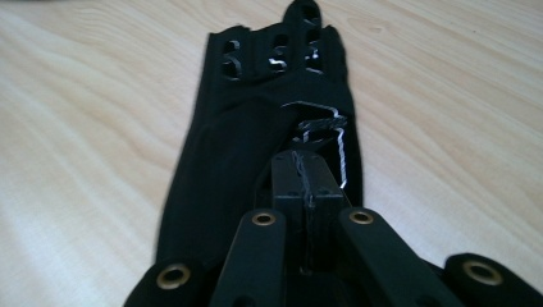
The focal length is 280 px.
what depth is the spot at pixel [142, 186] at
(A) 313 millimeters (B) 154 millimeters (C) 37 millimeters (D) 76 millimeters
B

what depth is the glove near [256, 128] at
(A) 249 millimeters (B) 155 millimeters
B

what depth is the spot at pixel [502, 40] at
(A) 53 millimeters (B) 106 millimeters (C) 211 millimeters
C

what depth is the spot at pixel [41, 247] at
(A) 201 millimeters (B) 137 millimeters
B

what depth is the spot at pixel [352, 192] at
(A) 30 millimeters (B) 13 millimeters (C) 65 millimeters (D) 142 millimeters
D

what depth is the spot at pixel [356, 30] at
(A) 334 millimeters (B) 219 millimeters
B

